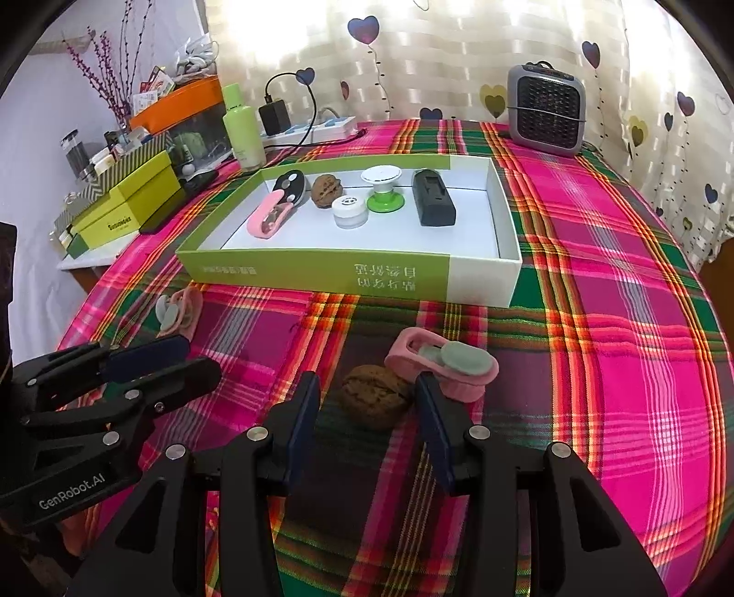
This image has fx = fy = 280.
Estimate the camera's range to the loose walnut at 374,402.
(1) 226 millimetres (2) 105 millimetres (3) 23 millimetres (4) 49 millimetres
2
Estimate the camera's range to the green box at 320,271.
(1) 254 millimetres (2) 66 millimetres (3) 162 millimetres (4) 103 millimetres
3
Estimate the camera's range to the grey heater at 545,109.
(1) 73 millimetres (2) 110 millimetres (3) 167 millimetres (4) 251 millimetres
4
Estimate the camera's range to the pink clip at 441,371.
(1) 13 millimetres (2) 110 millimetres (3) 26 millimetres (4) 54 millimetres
2
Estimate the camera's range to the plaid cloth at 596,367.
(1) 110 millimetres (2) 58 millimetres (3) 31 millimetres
1
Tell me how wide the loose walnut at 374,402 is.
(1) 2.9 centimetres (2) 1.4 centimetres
1
